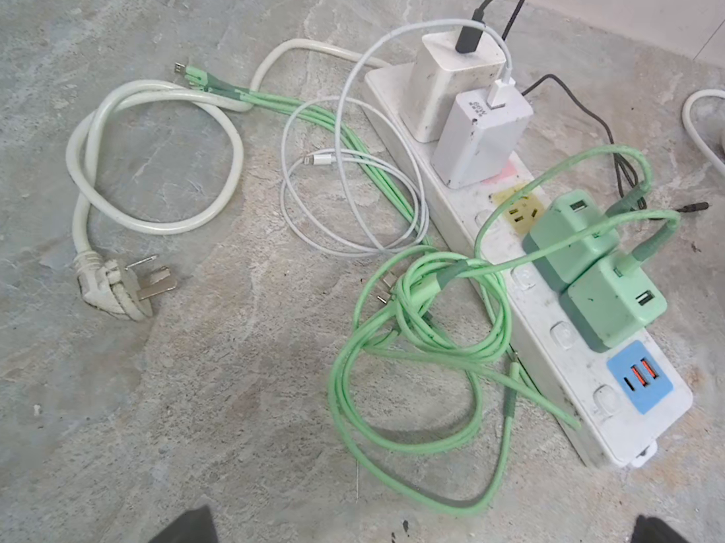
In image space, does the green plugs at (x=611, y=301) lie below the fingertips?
no
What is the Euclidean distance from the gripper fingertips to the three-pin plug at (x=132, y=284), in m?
approximately 0.212 metres
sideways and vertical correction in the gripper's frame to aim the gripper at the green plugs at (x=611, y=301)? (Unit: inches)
4.2 inches right and 1.3 inches down
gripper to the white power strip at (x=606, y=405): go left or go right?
right
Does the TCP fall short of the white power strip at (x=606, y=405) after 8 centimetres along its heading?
yes
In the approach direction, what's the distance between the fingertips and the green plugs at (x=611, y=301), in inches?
approximately 5.9 inches
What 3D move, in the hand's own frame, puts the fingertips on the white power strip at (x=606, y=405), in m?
0.108 metres right, 0.089 metres down and 0.134 metres forward
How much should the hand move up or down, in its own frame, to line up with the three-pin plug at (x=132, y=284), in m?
0.020 metres down
